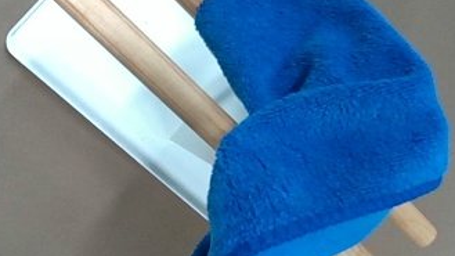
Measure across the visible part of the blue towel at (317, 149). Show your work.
Actual size ≈ 8.1 cm
Edge pixels: (220, 143), (447, 158)
Size in pixels = √((447 - 220)² + (158 - 143)²) = 227 px
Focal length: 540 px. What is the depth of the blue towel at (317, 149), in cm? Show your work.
Depth = focal length · actual size / size in pixels = 540 · 8.1 / 227 = 19.3 cm
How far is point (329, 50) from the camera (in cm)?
21.9
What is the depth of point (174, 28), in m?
0.347
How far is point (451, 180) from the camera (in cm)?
41.8
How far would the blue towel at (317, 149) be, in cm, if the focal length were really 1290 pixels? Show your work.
Depth = focal length · actual size / size in pixels = 1290 · 8.1 / 227 = 46.0 cm
